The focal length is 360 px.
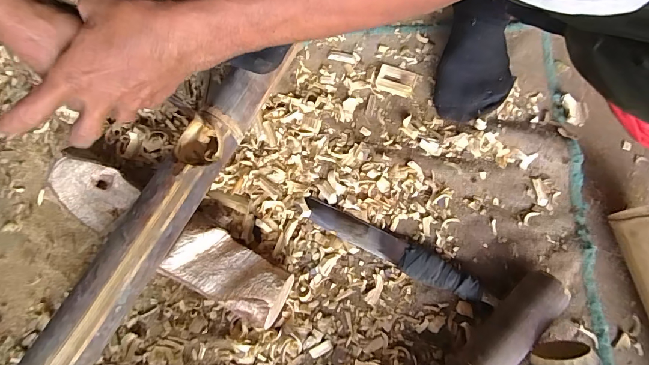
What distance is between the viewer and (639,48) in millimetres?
283

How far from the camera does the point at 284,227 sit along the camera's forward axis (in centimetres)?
47.1

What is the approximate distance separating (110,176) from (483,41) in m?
0.507

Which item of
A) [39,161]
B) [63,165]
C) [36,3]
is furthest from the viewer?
[39,161]

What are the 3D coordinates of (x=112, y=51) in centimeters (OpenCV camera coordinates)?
(-16.3, -10.1, 27.6)

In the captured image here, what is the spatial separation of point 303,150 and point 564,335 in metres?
0.403

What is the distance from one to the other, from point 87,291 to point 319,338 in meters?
0.258

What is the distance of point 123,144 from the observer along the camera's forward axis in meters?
0.485

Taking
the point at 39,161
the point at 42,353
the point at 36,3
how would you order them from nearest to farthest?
the point at 36,3 → the point at 42,353 → the point at 39,161

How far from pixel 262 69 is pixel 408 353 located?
0.384 m

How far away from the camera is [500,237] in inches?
18.47

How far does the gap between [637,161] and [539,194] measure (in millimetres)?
147

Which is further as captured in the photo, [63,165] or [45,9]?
[63,165]

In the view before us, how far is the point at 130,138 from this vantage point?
1.593 ft

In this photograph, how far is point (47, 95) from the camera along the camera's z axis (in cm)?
28.7

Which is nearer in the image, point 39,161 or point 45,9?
point 45,9

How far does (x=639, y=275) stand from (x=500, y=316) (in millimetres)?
171

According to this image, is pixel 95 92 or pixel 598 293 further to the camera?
pixel 598 293

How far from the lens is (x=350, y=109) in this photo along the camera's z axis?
1.689ft

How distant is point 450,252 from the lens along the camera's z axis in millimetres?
464

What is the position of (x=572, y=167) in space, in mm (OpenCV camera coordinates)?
(326, -20, 472)

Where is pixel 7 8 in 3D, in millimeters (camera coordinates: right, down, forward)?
(-239, -131, 270)

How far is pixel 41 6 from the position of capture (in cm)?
28.4
